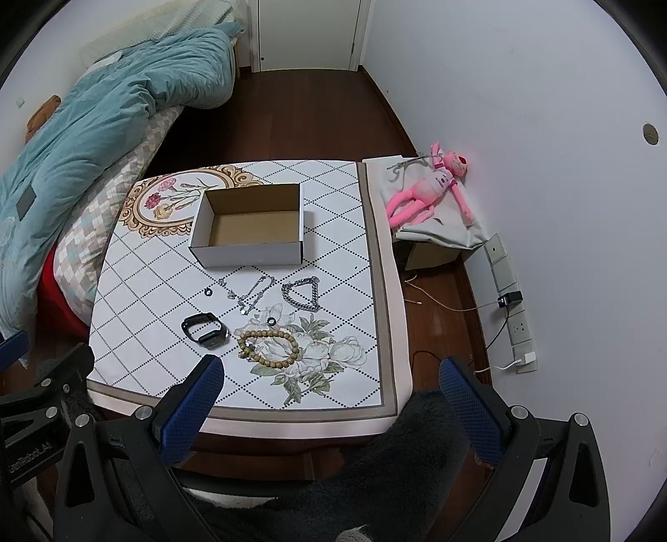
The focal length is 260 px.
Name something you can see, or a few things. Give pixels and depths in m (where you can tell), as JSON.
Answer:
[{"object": "patterned table", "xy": [146, 292], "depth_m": 0.379}, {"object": "thin silver chain", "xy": [254, 294]}, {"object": "teal quilt", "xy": [92, 125]}, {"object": "black smart band", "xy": [205, 328]}, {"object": "pink plush toy", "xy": [430, 192], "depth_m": 0.809}, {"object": "wooden bead bracelet", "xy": [269, 348]}]

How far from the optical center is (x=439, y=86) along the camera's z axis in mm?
779

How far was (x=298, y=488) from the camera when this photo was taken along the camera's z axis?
31.6 centimetres

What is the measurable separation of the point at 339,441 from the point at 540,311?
60.9 cm

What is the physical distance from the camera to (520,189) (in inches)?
21.46

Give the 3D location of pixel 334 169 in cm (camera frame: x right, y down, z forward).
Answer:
(0.7, -24.8, 52.6)

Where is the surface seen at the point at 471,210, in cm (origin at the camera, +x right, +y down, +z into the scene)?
(48.1, -25.1, 76.8)

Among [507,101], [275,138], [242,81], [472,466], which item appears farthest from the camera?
[242,81]

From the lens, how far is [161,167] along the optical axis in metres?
1.071

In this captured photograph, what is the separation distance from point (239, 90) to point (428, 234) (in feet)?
5.815

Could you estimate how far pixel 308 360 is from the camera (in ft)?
1.212

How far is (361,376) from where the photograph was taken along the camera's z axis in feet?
1.201

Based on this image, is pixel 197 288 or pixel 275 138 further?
pixel 275 138

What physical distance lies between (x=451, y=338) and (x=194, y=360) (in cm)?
82.8

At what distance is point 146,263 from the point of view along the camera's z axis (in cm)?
40.0

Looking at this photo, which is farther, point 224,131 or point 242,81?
point 242,81

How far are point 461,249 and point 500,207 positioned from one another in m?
0.210

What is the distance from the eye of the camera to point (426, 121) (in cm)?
96.9
